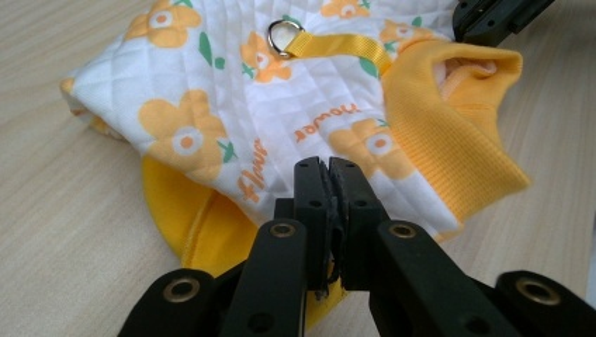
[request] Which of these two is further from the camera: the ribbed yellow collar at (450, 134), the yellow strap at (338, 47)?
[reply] The yellow strap, by depth.
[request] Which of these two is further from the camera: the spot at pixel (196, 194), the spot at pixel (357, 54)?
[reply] The spot at pixel (357, 54), by depth.
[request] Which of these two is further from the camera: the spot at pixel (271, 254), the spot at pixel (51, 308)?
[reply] The spot at pixel (51, 308), by depth.
